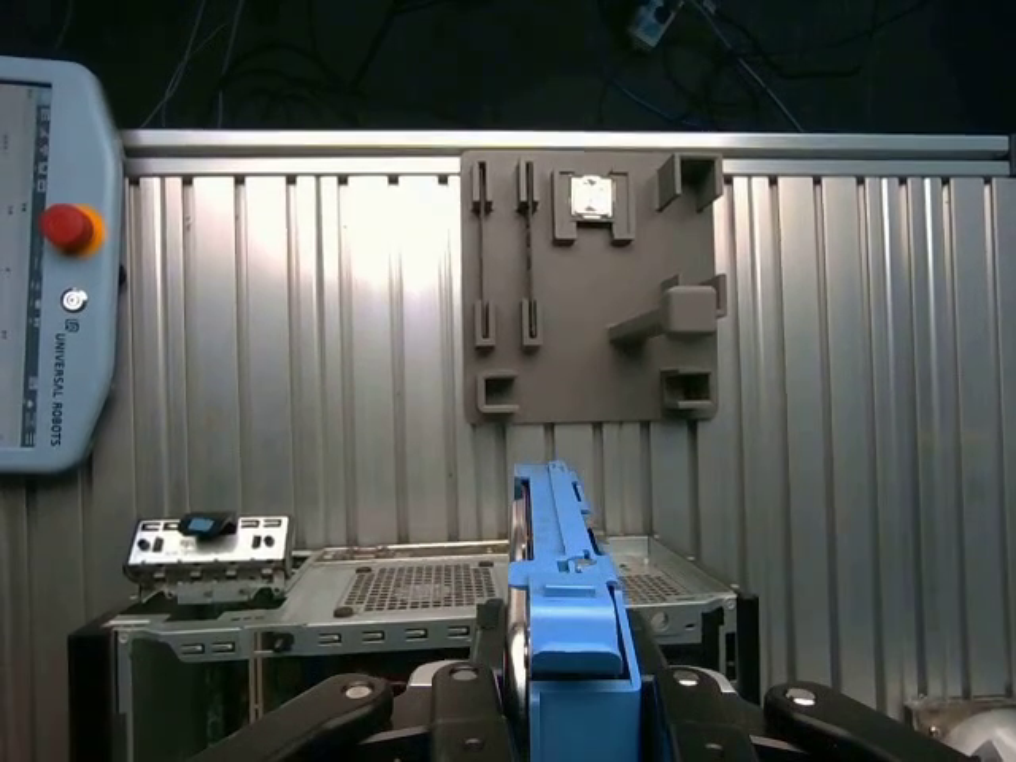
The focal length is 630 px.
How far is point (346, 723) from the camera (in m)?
0.094
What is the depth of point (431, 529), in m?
0.498
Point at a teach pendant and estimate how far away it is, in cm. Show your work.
Position in the image: (48, 270)
Edges: (61, 62), (61, 470)
Size in pixels = 470 - 62 = 408 px
True size ≈ 29.3 cm
Distance from the camera = focal length · true size / size in pixels = 630 · 29.3 / 408 = 45.2 cm
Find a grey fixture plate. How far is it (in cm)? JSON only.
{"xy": [588, 288], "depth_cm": 50.4}
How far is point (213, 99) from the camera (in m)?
1.280
